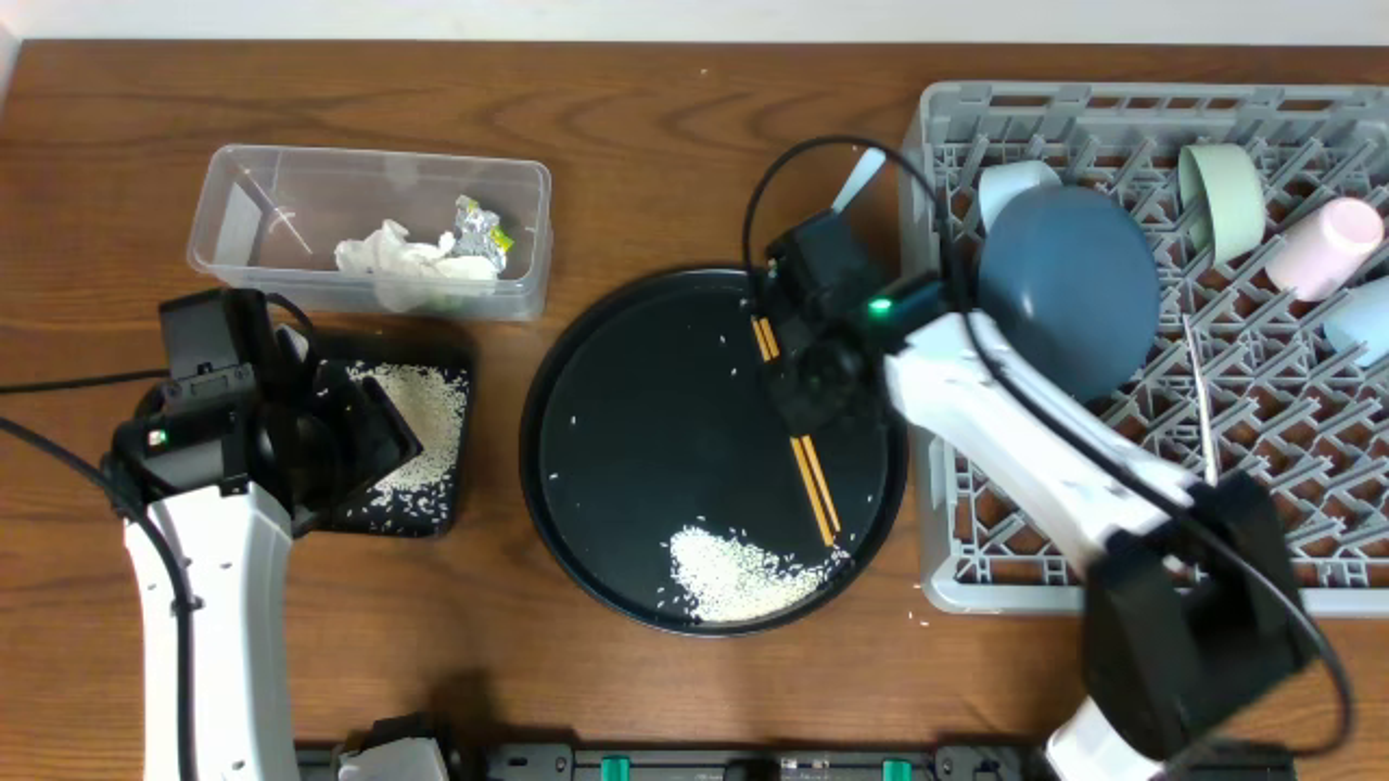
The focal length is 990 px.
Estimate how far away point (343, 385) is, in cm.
67.2
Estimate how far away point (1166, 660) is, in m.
0.443
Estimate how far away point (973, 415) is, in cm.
53.5
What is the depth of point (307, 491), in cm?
62.4
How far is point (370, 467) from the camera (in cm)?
66.8
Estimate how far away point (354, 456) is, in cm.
66.9
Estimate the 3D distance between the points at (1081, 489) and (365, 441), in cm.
45.1
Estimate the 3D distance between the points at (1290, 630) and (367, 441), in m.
0.547
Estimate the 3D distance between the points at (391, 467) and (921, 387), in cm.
36.5
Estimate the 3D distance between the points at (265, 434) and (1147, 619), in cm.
42.9
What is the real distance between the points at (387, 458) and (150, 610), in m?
0.230
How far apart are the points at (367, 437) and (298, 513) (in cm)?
7.0
